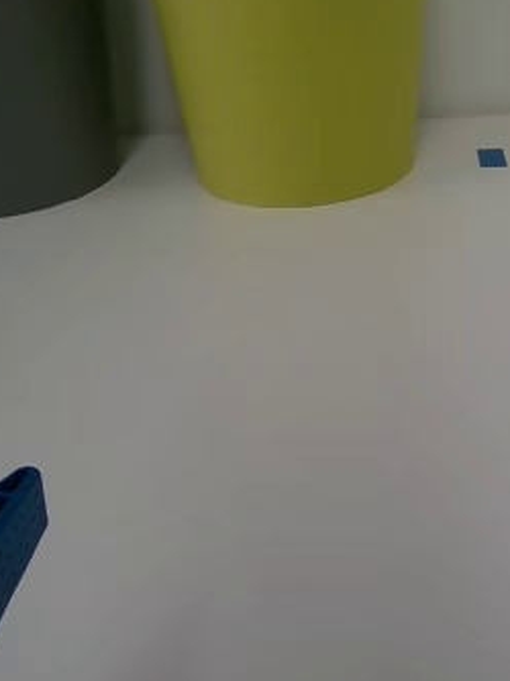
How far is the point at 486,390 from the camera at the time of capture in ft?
1.095

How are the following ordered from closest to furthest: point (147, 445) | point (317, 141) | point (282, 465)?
point (282, 465) < point (147, 445) < point (317, 141)

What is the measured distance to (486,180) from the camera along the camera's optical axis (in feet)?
1.716

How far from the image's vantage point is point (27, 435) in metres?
0.350

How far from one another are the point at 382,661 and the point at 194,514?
0.290ft

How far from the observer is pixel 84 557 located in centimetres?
28.8

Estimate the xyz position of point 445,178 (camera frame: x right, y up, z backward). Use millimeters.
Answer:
(131, 112, -534)

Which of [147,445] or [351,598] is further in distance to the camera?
[147,445]

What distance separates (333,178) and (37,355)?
21.7 centimetres

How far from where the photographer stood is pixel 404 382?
1.138ft

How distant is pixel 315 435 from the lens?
32.5 centimetres

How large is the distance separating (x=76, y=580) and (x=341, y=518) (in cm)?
9.0

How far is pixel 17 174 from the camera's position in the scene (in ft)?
1.793

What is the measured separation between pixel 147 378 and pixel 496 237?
0.217m

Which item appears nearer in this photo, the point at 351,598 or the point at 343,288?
the point at 351,598

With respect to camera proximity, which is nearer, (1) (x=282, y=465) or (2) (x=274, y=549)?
(2) (x=274, y=549)

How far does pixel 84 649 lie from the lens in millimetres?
256

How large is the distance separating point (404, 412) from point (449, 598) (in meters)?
0.093

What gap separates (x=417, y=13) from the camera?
48.2 cm

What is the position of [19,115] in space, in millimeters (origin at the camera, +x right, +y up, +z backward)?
(-153, 147, -525)

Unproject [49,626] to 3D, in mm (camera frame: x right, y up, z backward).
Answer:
(-62, -88, -266)

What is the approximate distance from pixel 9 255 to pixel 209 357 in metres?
0.188

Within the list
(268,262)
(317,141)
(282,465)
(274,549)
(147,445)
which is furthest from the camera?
(317,141)
